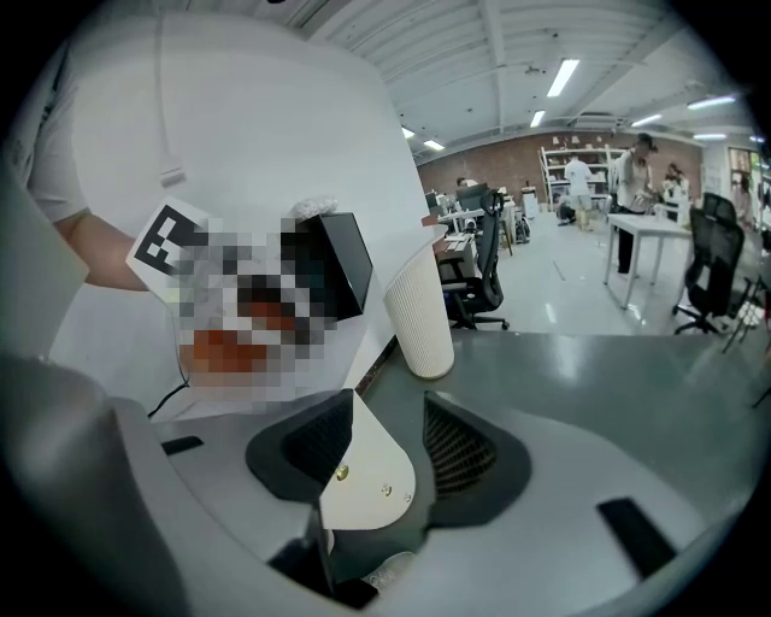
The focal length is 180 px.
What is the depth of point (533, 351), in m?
0.893
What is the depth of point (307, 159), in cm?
71.4
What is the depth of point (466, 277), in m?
1.533
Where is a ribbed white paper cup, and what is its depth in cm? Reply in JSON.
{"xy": [422, 306], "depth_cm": 76.7}
